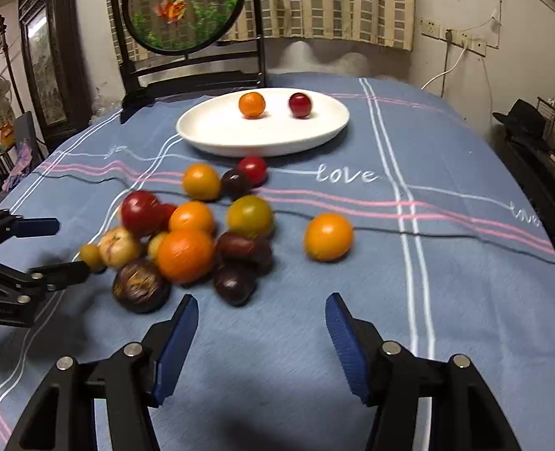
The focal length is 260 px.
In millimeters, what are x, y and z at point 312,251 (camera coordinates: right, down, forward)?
(26, 19, 188)

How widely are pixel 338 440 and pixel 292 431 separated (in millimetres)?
27

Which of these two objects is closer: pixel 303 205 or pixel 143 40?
pixel 303 205

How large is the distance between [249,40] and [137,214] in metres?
1.007

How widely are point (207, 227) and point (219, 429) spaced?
0.151 metres

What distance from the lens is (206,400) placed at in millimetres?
122

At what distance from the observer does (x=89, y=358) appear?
0.133 metres

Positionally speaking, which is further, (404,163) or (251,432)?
(404,163)

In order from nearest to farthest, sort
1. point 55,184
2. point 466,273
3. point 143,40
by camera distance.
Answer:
point 466,273, point 55,184, point 143,40

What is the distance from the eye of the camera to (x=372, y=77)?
0.944m

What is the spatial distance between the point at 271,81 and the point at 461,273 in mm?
573

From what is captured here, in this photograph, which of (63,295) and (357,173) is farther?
(357,173)

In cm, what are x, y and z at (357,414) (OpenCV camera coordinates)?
(4.8, 10.7, 11.2)

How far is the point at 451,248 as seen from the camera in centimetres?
18.5

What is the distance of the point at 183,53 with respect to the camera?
0.448 m

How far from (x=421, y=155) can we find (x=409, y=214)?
13.1 centimetres

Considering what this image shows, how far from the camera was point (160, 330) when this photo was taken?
0.082m

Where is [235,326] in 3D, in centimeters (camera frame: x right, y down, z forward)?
(-2.7, 6.7, 15.9)

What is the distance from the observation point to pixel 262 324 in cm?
16.0

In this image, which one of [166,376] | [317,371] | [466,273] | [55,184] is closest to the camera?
[166,376]

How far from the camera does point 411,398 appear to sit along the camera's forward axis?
50mm

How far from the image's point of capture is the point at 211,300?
0.174 meters
